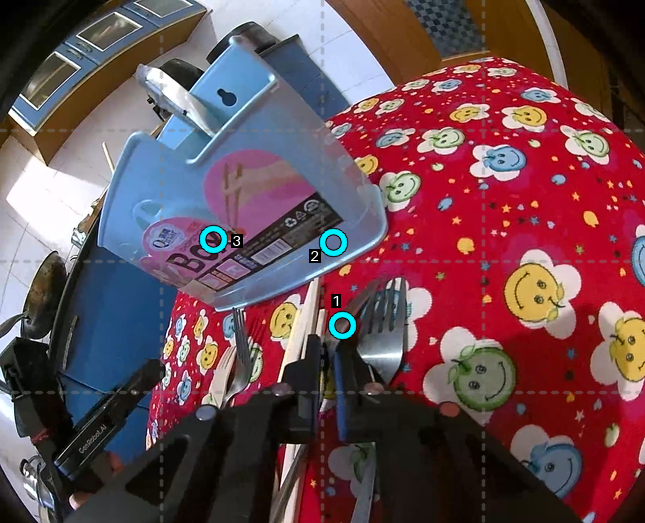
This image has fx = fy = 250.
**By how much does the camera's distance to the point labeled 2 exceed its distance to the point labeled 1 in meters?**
0.022 metres.

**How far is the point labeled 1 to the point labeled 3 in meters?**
0.089 metres.

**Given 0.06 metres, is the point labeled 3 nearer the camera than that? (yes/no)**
No.

